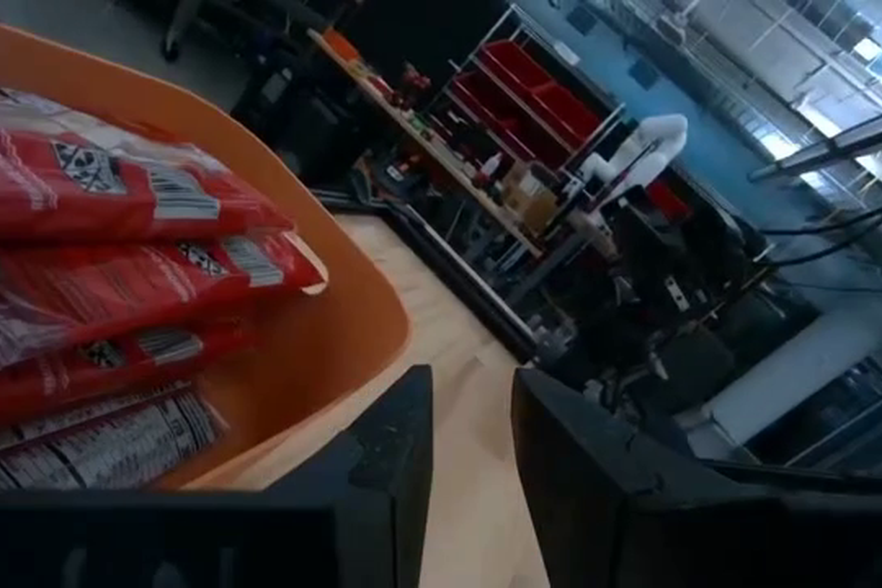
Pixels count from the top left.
How far would my fingertips travel in a straight line to get to the red popcorn bag at (31, 301) in cm?
11.7 cm
Camera distance of the orange basket at (280, 384) in cm?
29.5 cm
Looking at the gripper, is the orange basket at (280, 384) off to its left or its right?
left
